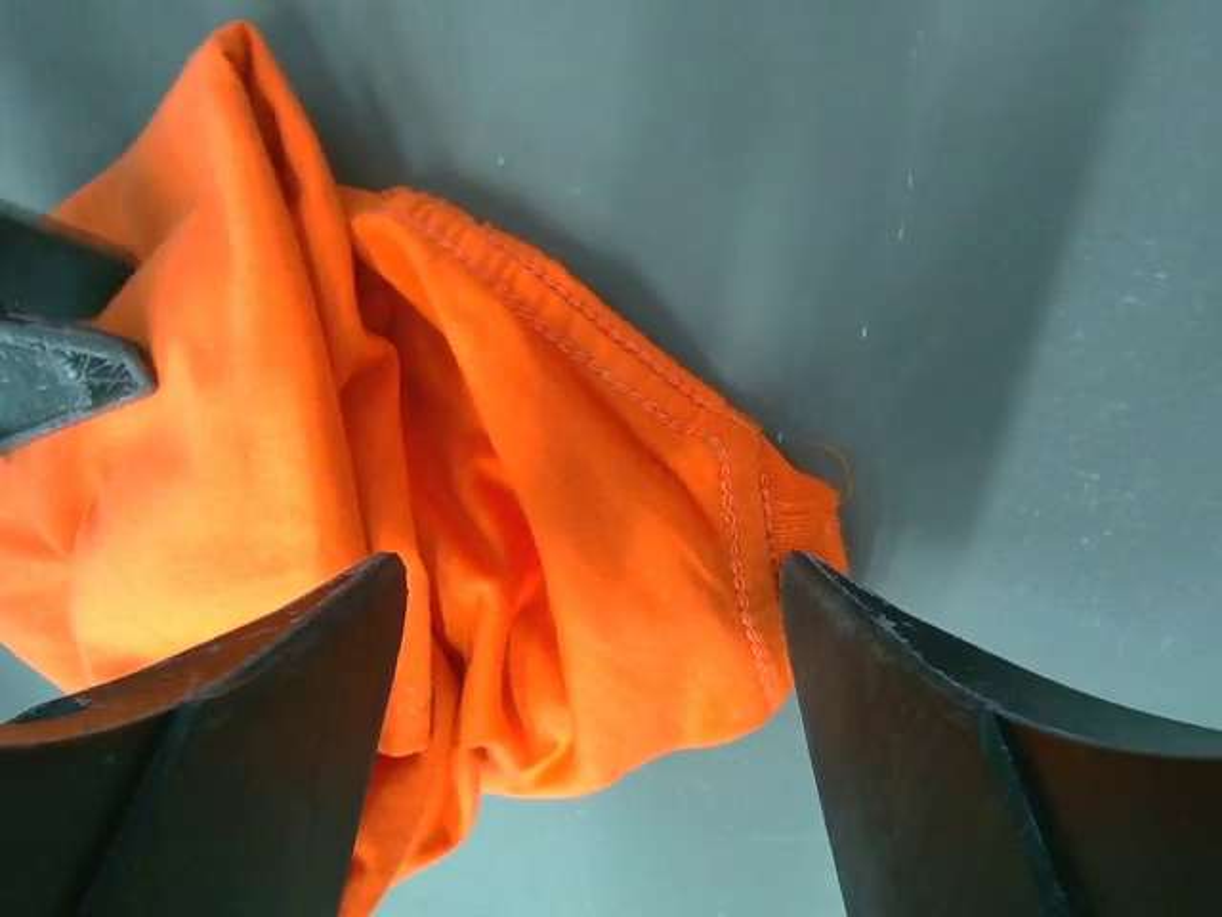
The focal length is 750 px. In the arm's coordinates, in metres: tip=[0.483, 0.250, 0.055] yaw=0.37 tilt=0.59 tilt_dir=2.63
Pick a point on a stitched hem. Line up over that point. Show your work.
Stitched hem: pixel (650, 409)
Spot straight below the gripper: (600, 556)
Error right in the picture ≈ 0.005 m
Error up in the picture ≈ 0.028 m
Picture right, in the arm's axes = (cos(yaw), sin(yaw)) = (cos(0.37), sin(0.37)) = (0.932, 0.362)
Picture up, in the arm's axes = (-sin(yaw), cos(yaw)) = (-0.362, 0.932)
Move = error right · picture right + error up · picture up = 0.005 · (0.932, 0.362) + 0.028 · (-0.362, 0.932) = (-0.005, 0.028) m
New position = tip + move = (0.483, 0.250) + (-0.005, 0.028) = (0.478, 0.278) m
Length of the move = √((-0.005)² + 0.028²) = 0.028 m
Lined up to begin with (within 0.02 m)? 0.028 ≥ 0.02, so no
